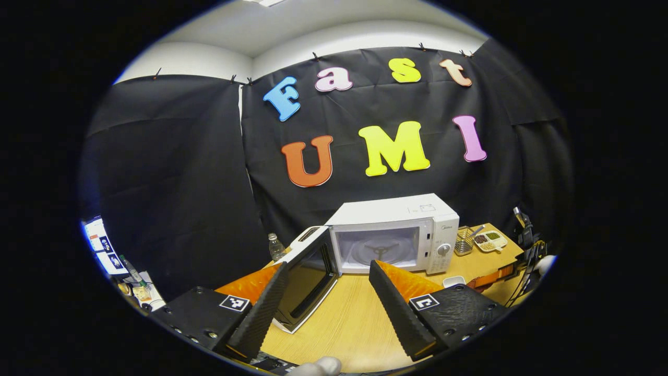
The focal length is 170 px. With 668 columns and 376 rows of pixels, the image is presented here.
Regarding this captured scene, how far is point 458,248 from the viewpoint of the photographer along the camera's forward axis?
0.466 meters

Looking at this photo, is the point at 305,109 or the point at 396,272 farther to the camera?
the point at 305,109

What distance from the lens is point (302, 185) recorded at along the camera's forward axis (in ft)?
2.969

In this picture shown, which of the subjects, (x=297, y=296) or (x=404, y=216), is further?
(x=404, y=216)

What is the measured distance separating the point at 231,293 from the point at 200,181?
87.4 centimetres

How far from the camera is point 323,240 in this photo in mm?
446

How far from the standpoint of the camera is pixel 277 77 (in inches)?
32.90

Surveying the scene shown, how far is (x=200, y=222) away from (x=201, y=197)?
5.88 inches

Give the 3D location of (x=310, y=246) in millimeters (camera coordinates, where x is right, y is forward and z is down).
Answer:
(-53, 390, 158)

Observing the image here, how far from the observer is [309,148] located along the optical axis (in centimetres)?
87.7

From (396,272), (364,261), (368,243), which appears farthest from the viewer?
(368,243)

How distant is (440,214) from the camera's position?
0.367 m

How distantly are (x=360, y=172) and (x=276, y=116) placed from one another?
0.633 metres

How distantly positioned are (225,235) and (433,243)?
0.962 meters

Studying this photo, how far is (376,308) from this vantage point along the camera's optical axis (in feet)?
1.083

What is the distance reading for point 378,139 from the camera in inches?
31.68

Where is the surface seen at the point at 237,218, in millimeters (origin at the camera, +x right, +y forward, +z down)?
(-545, 833, 185)
